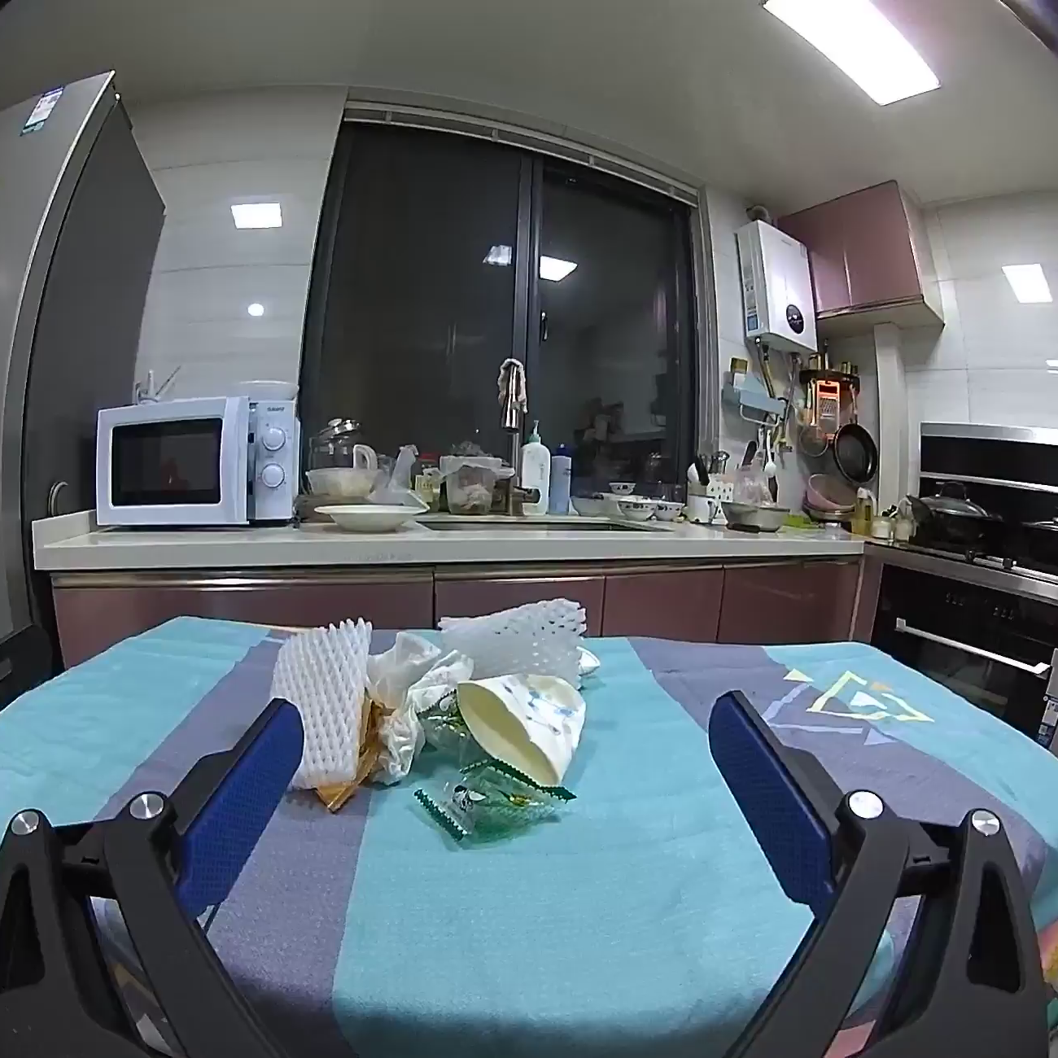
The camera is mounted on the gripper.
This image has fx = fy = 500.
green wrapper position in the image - 492,802
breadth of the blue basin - Not in view.
